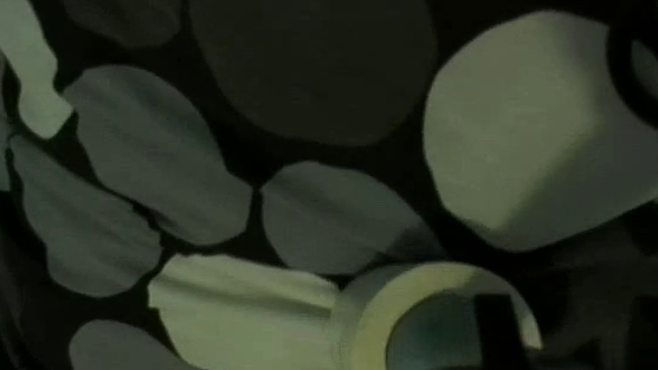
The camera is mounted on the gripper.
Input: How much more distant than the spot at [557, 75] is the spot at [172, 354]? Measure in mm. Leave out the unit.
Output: 164
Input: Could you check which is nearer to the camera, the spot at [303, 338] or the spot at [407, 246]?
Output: spot at [407, 246]
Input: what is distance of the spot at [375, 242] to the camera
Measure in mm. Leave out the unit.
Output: 315
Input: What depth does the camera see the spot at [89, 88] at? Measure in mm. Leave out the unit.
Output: 333
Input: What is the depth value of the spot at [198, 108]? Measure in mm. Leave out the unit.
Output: 313
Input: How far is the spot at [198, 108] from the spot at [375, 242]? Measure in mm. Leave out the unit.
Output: 78
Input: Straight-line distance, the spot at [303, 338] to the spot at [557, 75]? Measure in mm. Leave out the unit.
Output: 165
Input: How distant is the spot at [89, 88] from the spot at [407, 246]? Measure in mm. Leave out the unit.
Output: 131
